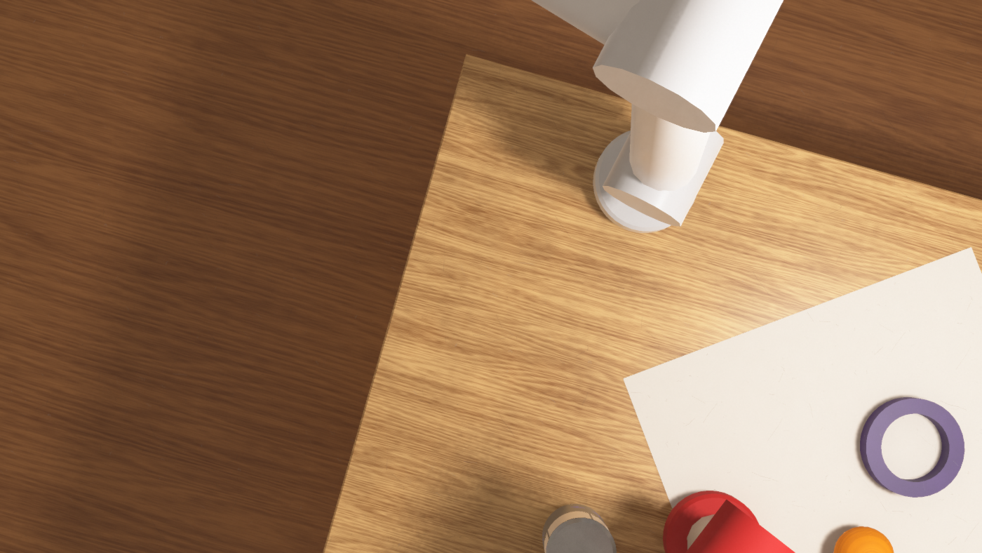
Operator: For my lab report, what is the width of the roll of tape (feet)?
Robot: About 0.4 feet
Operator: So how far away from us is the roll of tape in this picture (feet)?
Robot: About 4.6 feet
